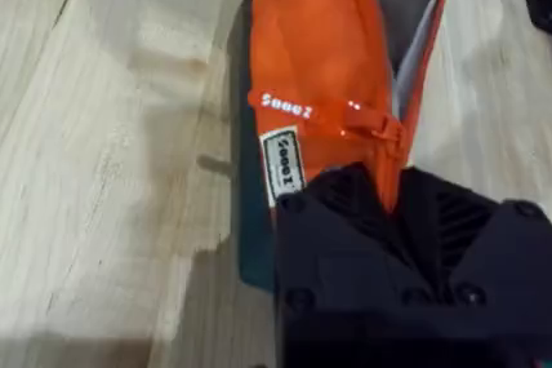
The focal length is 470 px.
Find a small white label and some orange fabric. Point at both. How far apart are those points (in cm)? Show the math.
Small white label: pixel (277, 141), depth ≈ 20.1 cm
Orange fabric: pixel (321, 72), depth ≈ 20.3 cm
Gap in the image plane ≈ 3.5 cm
Depth gap = 20.3 - 20.1 = 0.2 cm
Total distance = sqrt(gap in the image plane^2 + depth gap^2) = sqrt(3.5^2 + 0.2^2) = 3.5 cm
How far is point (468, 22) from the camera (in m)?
0.409
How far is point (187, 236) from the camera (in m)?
0.241
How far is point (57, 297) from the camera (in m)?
0.209
